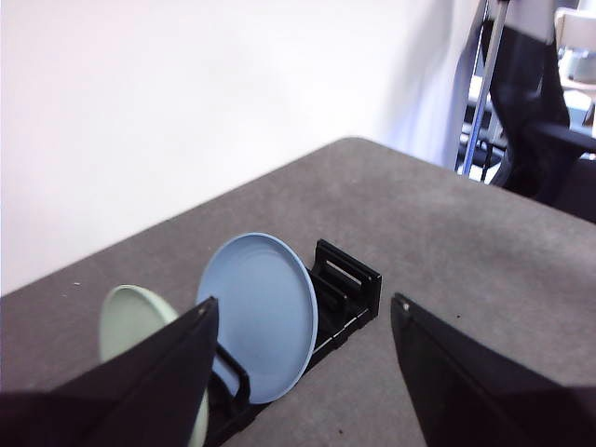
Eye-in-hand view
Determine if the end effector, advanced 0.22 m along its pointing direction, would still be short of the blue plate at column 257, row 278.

yes

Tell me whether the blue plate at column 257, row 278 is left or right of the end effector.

left

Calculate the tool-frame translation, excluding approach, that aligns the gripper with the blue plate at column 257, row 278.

0.059 m to the left, 0.174 m down

